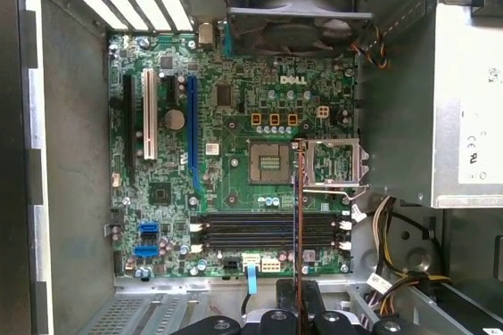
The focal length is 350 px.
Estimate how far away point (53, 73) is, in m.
0.252
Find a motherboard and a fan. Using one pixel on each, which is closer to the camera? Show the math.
Motherboard: pixel (207, 122), depth ≈ 35.3 cm
Fan: pixel (296, 13), depth ≈ 21.2 cm
Comparison: 21.2 < 35.3
Answer: fan
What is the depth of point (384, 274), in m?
0.380
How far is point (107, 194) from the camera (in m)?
0.344
